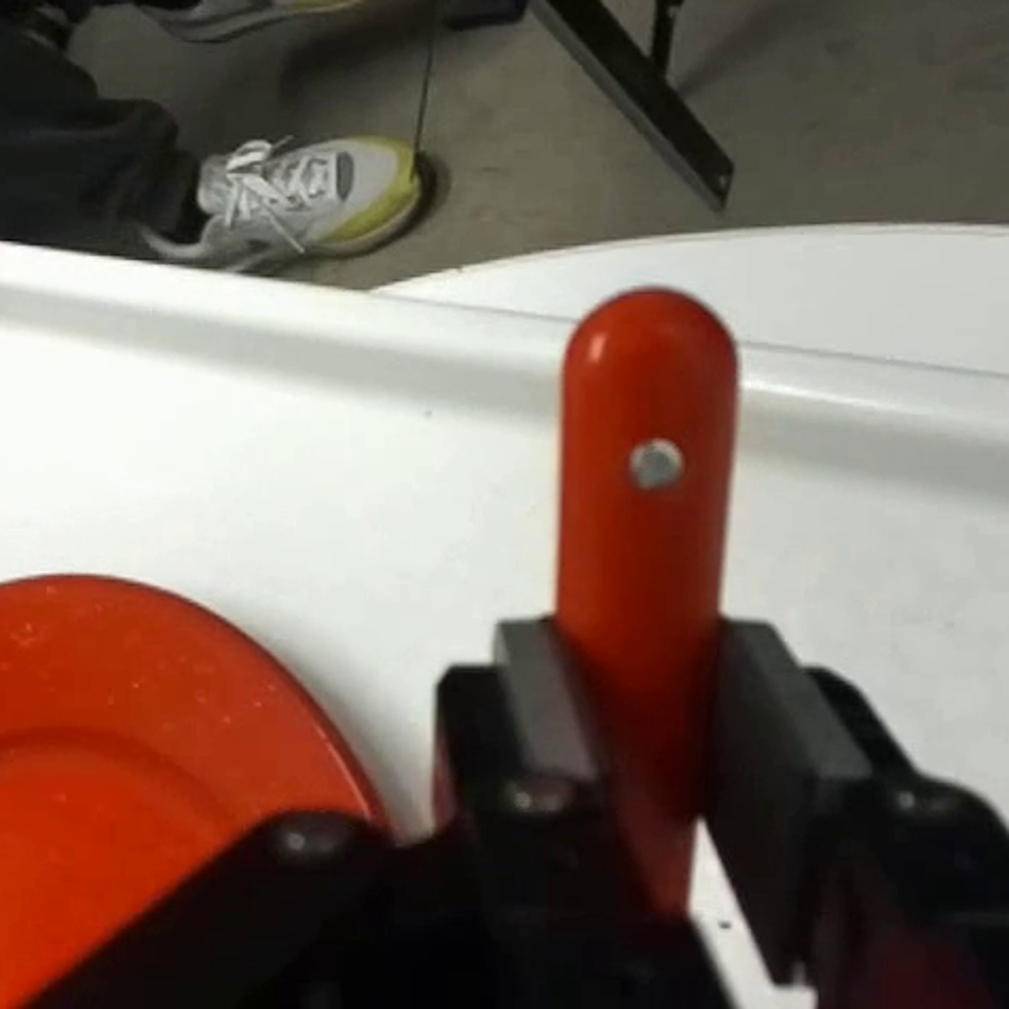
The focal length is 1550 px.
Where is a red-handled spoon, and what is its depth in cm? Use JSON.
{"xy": [648, 525], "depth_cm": 15.1}
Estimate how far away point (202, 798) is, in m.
0.353
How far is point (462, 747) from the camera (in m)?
0.145
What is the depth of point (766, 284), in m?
0.323
